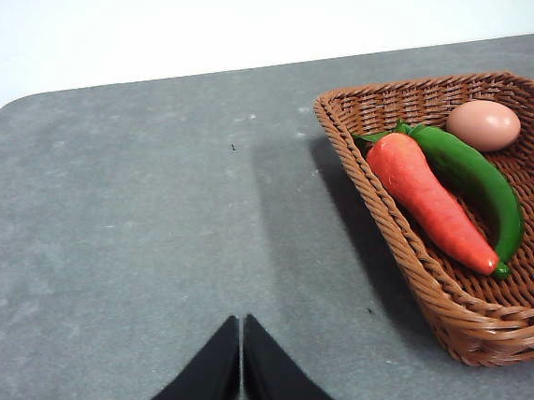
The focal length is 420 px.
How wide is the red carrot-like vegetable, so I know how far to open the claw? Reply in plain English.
From the image, the width of the red carrot-like vegetable is estimated at 2.9cm.
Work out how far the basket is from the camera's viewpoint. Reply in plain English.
The camera sees the basket at a depth of 18.0cm.
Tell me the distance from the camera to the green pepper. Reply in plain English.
The green pepper lies at roughly 31.9cm from the camera.
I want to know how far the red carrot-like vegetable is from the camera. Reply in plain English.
The camera sees the red carrot-like vegetable at a depth of 32.2cm.
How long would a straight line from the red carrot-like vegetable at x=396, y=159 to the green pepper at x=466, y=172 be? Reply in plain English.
Measured point to point, the red carrot-like vegetable at x=396, y=159 and the green pepper at x=466, y=172 are 5.2cm apart.
